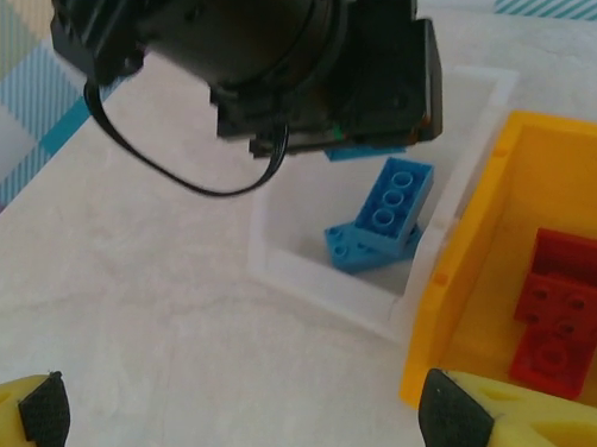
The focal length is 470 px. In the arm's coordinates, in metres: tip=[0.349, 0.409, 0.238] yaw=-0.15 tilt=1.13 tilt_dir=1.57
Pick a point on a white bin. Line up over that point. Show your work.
White bin: at (337, 291)
Going straight down, the gripper lands: below the image
Gap right in the image ≈ 0.006 m
Gap up in the image ≈ 0.115 m
Image right, in the arm's axes = (cos(yaw), sin(yaw)) = (cos(-0.15), sin(-0.15)) = (0.989, -0.149)
Image up, in the arm's axes = (-sin(yaw), cos(yaw)) = (0.149, 0.989)
Move = gap right × image right + gap up × image up = 0.006 × (0.989, -0.149) + 0.115 × (0.149, 0.989) = (0.023, 0.113) m
Target = tip + move = (0.349, 0.409) + (0.023, 0.113) = (0.372, 0.522) m
Length of the move = √(0.023² + 0.113²) = 0.115 m
Lined up already (within 0.02 m)? 0.115 ≥ 0.02, so no
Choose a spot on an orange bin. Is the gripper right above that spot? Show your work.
Orange bin: at (467, 256)
Going straight down, the gripper lands: below the image
Gap right in the image ≈ 0.080 m
Gap up in the image ≈ 0.109 m
Image right, in the arm's axes = (cos(yaw), sin(yaw)) = (cos(-0.15), sin(-0.15)) = (0.989, -0.149)
Image up, in the arm's axes = (-sin(yaw), cos(yaw)) = (0.149, 0.989)
Move = gap right × image right + gap up × image up = 0.080 × (0.989, -0.149) + 0.109 × (0.149, 0.989) = (0.095, 0.096) m
Target = tip + move = (0.349, 0.409) + (0.095, 0.096) = (0.444, 0.505) m
Length of the move = √(0.095² + 0.096²) = 0.135 m
Lined up (within 0.02 m)? 0.135 ≥ 0.02, so no
